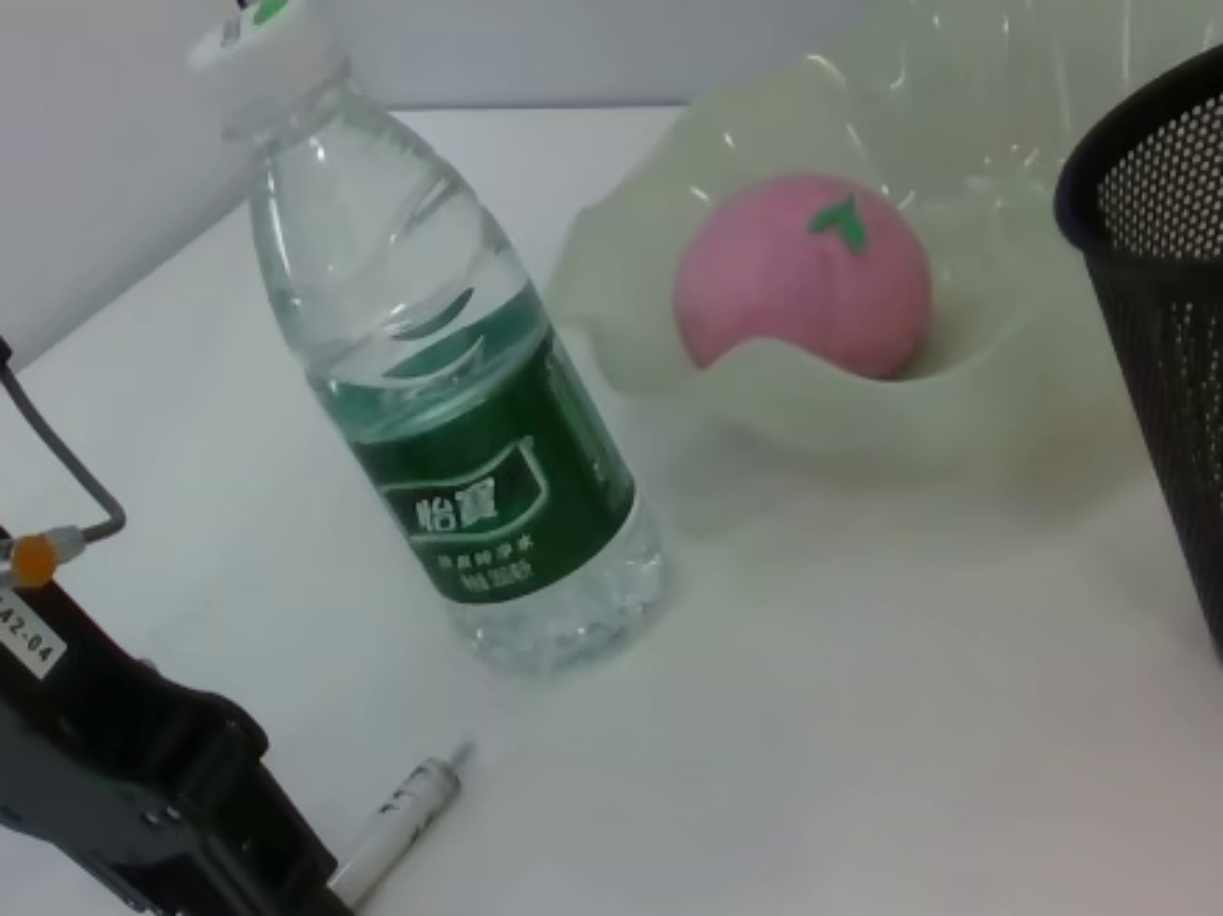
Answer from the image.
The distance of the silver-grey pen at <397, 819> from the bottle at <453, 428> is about 3.9 inches.
